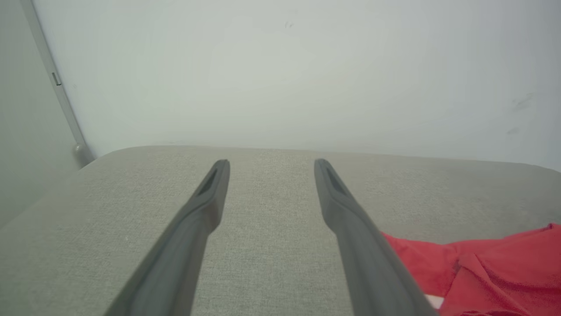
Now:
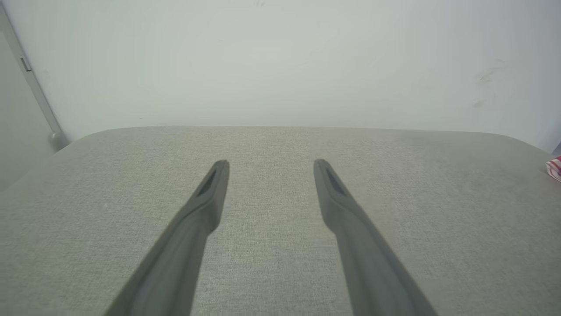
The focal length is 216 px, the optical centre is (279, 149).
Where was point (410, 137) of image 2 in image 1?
[442, 169]
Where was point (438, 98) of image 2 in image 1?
[468, 125]
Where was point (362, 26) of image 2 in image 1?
[390, 51]
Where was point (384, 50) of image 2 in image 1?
[412, 75]
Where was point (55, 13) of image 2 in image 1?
[88, 31]
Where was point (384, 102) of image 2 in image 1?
[410, 127]
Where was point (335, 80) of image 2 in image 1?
[360, 103]
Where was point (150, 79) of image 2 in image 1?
[175, 97]
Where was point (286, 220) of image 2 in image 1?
[316, 268]
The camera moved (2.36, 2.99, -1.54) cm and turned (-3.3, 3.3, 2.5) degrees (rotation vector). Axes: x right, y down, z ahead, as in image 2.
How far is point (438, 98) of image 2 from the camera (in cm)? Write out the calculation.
Same point in image 1: (468, 125)
Lens distortion: too large to triangulate
Depth by eye ~ 69.4 cm
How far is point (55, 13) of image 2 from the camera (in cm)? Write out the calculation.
Same point in image 1: (88, 31)
Lens distortion: too large to triangulate
Depth by eye ~ 51.9 cm
